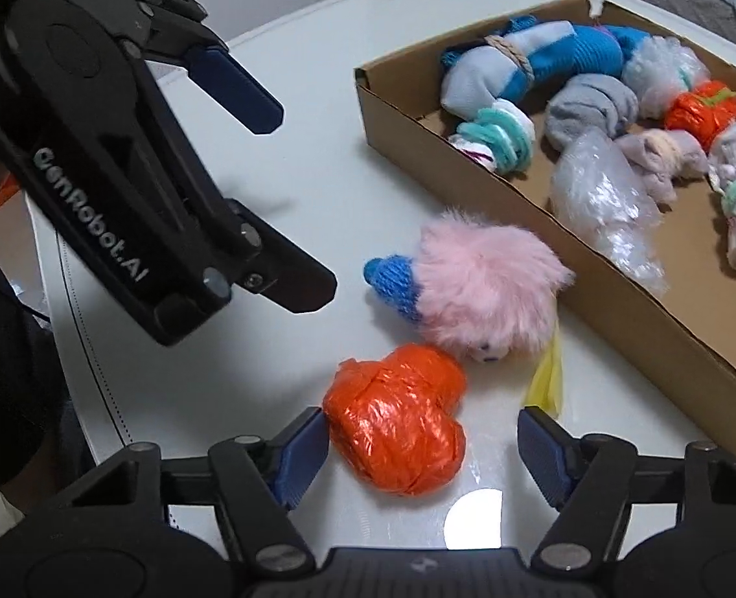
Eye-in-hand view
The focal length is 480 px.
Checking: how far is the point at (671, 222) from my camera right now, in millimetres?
192 mm from the camera.
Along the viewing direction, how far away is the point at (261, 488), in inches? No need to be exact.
Roughly 3 in.
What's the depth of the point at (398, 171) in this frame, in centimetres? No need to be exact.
The point at (398, 171) sits about 24 cm away.
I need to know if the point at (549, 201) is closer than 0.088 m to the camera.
no
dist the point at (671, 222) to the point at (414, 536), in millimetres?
That's roughly 179 mm.
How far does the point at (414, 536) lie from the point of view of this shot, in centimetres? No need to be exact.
The depth is 14 cm.
